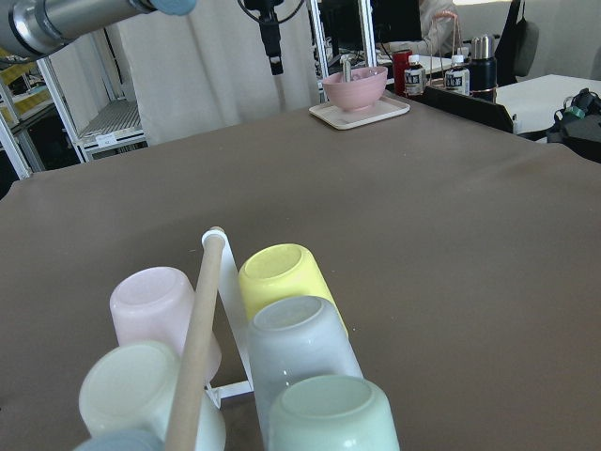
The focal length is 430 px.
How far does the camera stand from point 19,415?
45.5 cm

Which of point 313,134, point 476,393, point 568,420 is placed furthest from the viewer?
point 313,134

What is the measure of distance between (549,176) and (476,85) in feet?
1.926

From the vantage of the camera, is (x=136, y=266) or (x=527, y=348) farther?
(x=136, y=266)

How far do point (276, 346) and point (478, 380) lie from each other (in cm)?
22.8

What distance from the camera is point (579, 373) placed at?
0.370 m

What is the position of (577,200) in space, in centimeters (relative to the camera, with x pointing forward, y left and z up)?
(61.0, -38.8, 3.3)

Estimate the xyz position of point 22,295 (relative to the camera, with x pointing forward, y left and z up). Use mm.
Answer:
(687, 443, -113)

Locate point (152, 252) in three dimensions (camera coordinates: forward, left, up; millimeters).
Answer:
(731, 251, -47)

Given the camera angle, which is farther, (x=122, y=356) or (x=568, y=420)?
(x=568, y=420)

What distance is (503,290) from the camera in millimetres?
479

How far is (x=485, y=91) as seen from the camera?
1.190 metres

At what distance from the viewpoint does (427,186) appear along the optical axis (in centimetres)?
74.5

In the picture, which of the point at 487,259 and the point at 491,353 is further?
the point at 487,259

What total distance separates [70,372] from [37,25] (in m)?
0.443

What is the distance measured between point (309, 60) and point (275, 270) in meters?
1.802

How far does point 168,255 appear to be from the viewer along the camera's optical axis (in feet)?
2.338

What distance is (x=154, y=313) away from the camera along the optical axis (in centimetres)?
30.3

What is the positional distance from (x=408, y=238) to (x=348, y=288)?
0.436ft

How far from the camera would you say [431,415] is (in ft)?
1.189

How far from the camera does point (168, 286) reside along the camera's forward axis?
321mm

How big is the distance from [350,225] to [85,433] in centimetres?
43.4

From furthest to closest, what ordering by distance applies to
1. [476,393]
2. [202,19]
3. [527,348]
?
1. [202,19]
2. [527,348]
3. [476,393]
